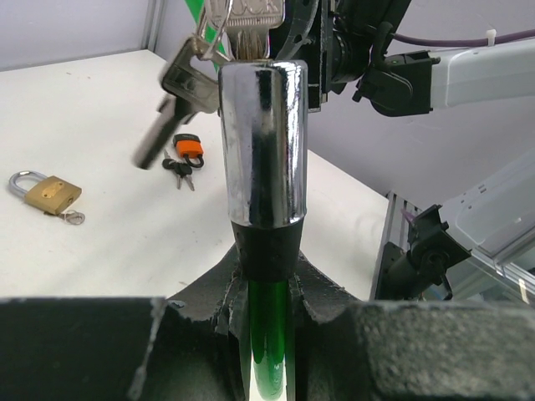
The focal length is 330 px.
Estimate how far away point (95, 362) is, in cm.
3.0
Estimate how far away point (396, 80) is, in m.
0.348
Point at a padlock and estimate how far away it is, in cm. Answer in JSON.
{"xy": [53, 194], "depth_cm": 39.1}
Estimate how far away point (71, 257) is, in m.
0.362
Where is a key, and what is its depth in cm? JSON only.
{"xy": [252, 20], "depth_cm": 8.1}
